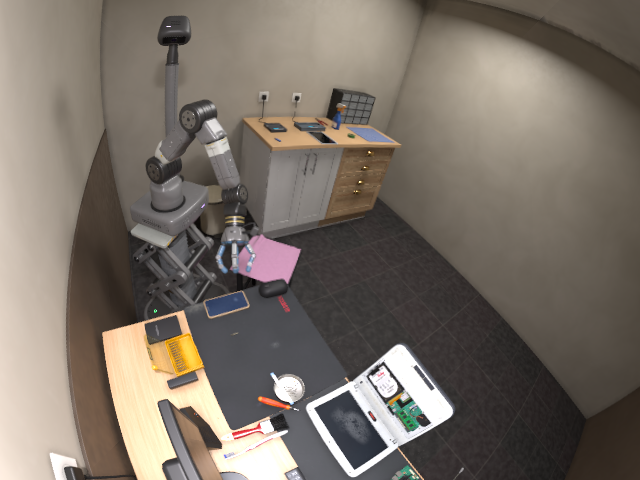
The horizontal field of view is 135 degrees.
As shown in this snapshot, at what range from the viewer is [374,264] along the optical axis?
2.346m

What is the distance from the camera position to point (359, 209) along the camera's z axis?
262.4cm

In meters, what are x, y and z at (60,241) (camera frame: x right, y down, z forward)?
(-0.792, 0.005, 0.560)

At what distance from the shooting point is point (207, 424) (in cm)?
57.2

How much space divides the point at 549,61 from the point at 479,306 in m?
2.252

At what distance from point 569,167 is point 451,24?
168.4cm

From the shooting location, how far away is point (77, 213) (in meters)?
0.756

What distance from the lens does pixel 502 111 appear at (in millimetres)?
1749

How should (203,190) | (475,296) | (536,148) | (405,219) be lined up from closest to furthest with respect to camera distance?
(203,190) < (536,148) < (475,296) < (405,219)

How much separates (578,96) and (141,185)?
136.62 inches

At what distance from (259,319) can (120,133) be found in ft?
5.550

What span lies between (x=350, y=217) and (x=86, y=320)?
2429 mm

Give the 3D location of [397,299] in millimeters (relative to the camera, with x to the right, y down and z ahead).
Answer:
(623, 479, 2089)

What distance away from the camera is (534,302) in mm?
1845

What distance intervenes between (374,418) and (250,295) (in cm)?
59.6

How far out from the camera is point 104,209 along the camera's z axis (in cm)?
120.1

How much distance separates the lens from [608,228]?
119.6cm

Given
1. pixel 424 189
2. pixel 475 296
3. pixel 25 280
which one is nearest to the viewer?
pixel 25 280

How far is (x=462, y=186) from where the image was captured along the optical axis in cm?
229.3

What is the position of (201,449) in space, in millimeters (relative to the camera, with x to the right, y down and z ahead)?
(-218, 386, 362)

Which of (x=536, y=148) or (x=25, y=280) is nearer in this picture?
(x=25, y=280)

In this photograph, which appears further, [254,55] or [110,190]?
[254,55]
